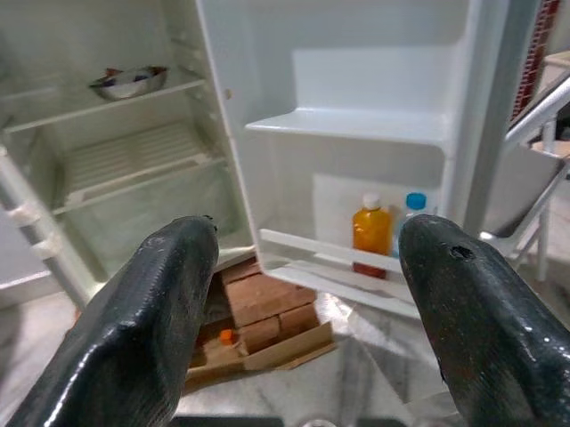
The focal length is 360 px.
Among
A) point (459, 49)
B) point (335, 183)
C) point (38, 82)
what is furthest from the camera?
point (38, 82)

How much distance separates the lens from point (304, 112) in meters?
0.587

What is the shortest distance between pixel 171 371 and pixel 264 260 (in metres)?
0.699

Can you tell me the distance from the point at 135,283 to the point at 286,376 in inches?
35.75

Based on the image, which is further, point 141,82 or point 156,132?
point 156,132

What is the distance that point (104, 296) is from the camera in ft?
0.206

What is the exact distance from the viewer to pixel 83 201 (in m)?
0.752

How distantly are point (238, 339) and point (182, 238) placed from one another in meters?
0.950

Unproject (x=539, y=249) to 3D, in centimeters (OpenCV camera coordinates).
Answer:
(69.7, 10.1, 98.0)

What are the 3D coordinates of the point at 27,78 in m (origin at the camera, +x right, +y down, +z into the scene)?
(-0.600, -0.311, 0.823)

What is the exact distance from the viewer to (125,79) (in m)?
0.711

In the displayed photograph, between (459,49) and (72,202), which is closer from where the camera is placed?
(459,49)

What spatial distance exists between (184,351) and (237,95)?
54.1 cm

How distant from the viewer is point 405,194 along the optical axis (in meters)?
0.570

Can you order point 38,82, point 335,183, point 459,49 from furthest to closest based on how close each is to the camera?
1. point 38,82
2. point 335,183
3. point 459,49

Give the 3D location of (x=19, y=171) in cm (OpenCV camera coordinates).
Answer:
(-48.8, -7.7, 65.0)

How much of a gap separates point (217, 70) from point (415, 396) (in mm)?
799

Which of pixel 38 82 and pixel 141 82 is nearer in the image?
pixel 141 82

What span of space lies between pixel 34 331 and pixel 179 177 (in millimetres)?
709

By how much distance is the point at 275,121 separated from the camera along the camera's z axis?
57.8 centimetres

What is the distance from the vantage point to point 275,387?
0.865 m

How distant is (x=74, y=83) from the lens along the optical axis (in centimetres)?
82.0

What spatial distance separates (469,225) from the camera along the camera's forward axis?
0.539m
